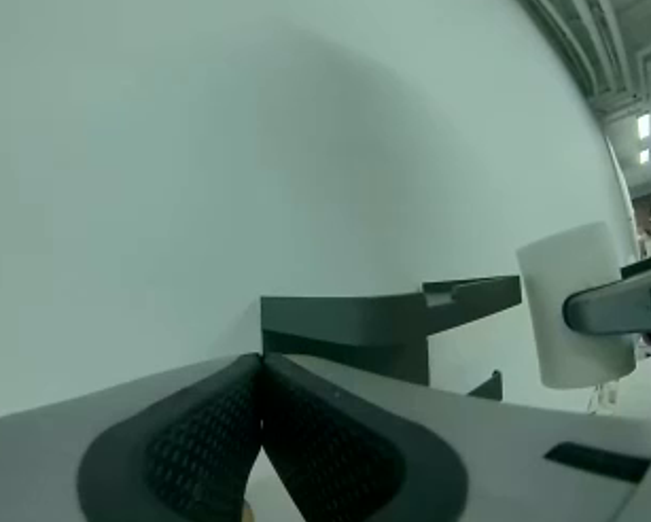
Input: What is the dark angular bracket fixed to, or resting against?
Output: It is against the large pale wall-like surface behind it.
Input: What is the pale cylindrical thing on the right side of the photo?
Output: A white roll, like paper towels
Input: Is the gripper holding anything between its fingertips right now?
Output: No, nothing visible
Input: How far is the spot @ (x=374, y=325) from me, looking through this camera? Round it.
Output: around 15 centimeters
